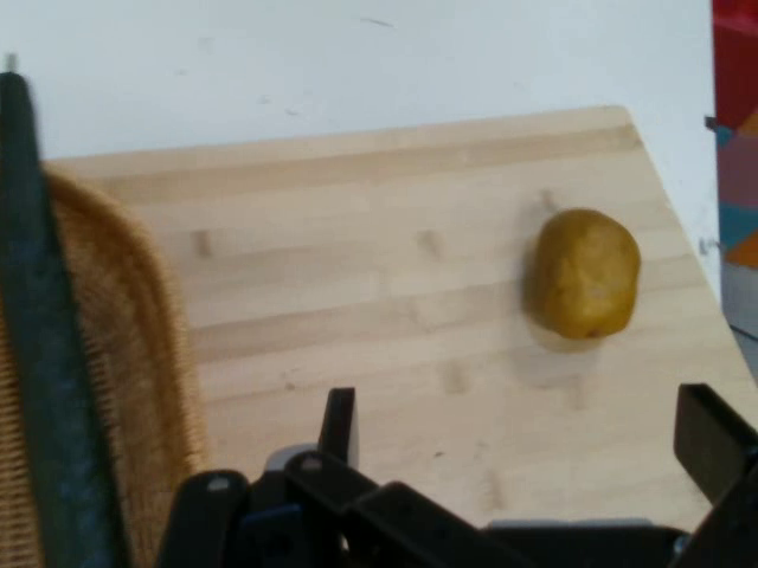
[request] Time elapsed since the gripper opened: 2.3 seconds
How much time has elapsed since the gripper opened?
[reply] 2.3 seconds
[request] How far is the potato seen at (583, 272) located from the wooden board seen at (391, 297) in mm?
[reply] 123 mm.
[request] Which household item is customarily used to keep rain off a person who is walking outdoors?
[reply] An umbrella
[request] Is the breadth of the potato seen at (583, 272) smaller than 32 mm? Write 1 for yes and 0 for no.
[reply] 0
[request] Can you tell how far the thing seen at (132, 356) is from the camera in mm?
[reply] 406 mm.
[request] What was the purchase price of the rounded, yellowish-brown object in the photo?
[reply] The price cannot be determined from the photo.
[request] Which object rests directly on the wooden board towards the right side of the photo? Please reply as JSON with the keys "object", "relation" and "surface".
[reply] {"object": "potato", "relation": "on", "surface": "wooden board"}
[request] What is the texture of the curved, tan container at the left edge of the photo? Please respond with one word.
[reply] Woven
